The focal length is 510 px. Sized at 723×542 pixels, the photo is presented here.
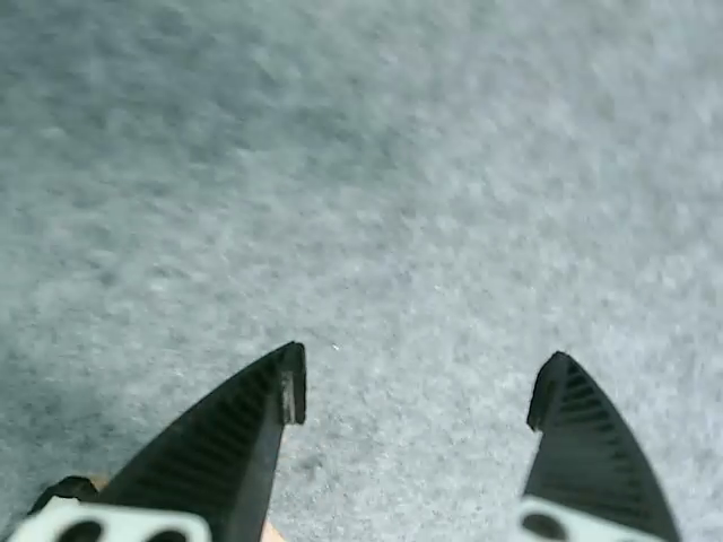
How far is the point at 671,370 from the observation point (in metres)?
0.202

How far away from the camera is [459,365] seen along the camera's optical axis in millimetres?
196

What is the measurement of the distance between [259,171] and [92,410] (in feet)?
0.364

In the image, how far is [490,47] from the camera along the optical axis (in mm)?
156

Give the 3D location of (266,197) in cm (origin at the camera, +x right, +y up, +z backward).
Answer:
(-2.9, 2.3, -16.9)

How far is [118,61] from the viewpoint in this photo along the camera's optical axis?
0.151 meters

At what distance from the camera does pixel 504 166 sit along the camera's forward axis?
0.556 ft

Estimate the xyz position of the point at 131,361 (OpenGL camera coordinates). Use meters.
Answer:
(-0.080, -0.035, -0.186)

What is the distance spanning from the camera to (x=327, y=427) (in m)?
0.202

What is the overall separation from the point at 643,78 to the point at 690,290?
0.081 metres

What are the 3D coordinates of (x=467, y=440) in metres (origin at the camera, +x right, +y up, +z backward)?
(0.046, -0.071, -0.208)

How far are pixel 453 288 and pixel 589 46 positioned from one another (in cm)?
8.8

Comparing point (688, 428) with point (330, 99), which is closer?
point (330, 99)

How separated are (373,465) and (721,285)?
0.489ft

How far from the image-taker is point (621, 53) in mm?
159

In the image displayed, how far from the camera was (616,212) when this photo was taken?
177 mm

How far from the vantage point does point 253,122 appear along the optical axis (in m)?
0.160

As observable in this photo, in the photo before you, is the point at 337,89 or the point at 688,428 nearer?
the point at 337,89

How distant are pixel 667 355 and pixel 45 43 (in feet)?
0.780

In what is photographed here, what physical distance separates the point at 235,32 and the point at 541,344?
15.1cm

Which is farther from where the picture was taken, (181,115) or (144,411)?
(144,411)
